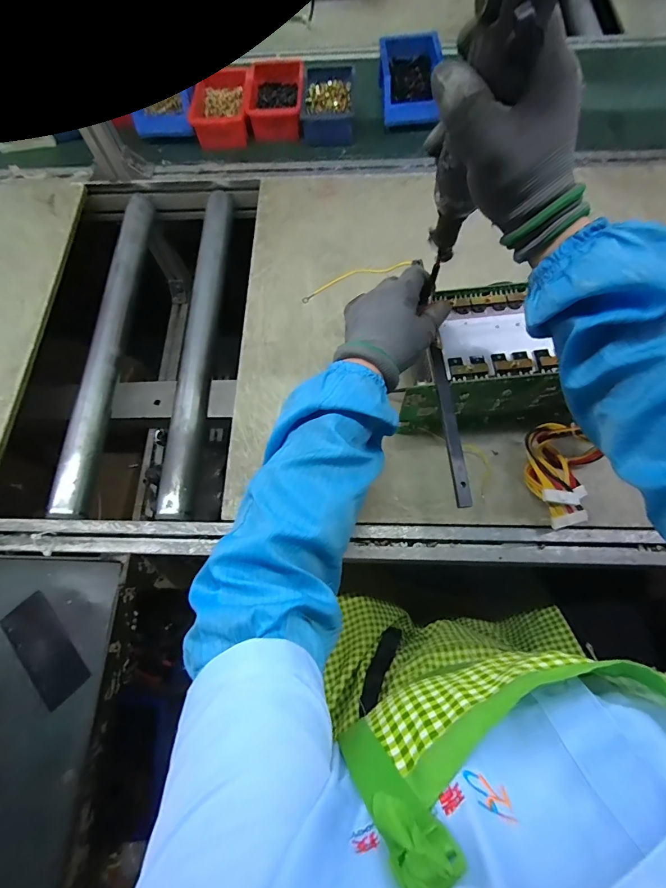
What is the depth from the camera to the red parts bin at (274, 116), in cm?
73.4
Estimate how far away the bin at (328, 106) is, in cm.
72.4
